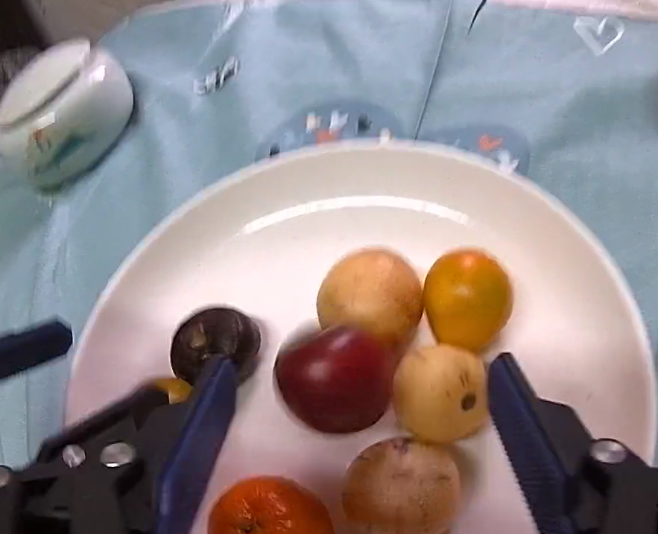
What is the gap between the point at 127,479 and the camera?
72 millimetres

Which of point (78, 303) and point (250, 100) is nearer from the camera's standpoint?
point (78, 303)

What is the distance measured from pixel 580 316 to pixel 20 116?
39.5 cm

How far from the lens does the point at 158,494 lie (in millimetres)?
69

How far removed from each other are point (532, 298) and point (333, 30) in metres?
0.292

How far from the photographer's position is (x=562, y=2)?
311 millimetres

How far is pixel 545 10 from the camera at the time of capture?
1.015ft

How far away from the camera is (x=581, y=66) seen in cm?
26.5

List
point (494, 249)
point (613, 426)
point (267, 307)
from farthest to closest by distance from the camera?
1. point (267, 307)
2. point (494, 249)
3. point (613, 426)

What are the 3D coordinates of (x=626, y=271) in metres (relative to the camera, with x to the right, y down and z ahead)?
(0.143, 0.004, 0.188)

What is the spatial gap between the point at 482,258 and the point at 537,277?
35 millimetres

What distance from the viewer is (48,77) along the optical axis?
11.83 inches

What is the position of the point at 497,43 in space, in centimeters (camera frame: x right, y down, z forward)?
(12.5, -16.8, 29.9)

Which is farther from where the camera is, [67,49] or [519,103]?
[67,49]

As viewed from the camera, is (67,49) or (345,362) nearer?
(345,362)

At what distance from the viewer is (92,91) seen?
31.4cm

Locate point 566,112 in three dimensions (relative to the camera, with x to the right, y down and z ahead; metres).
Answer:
(0.147, -0.096, 0.247)

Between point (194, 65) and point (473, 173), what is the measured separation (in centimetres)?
31.0

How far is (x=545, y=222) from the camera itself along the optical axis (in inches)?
7.28

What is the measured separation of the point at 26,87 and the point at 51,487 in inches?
14.25

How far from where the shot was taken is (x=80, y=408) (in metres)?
0.191

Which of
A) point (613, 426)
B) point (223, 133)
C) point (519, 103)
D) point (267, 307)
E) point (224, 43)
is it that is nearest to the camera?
point (613, 426)
